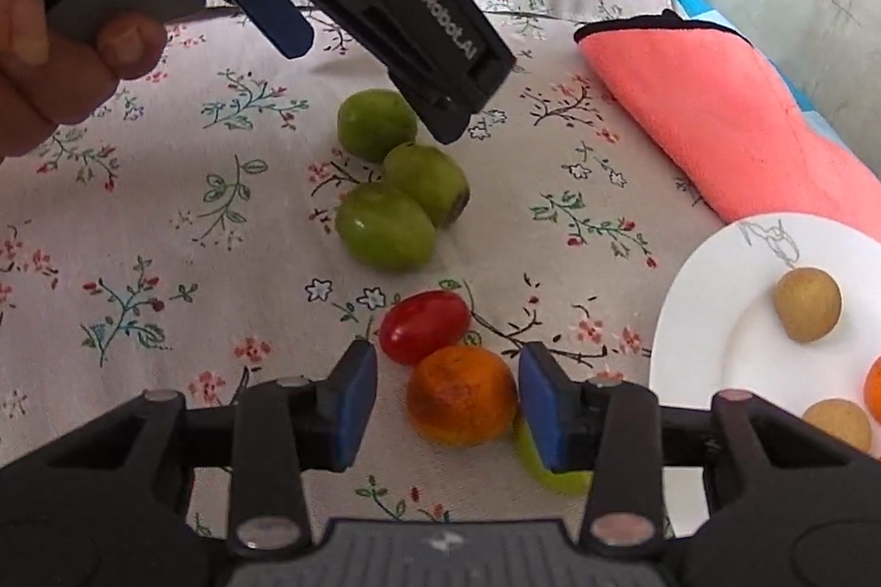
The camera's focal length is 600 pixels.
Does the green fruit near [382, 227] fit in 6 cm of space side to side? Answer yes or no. yes
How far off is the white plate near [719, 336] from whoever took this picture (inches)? roughly 7.9 in
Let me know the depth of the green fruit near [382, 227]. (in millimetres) roughly 199 mm
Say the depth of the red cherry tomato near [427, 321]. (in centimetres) roughly 18.3 cm
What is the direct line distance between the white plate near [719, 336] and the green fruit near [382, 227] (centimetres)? roughly 12.8 cm
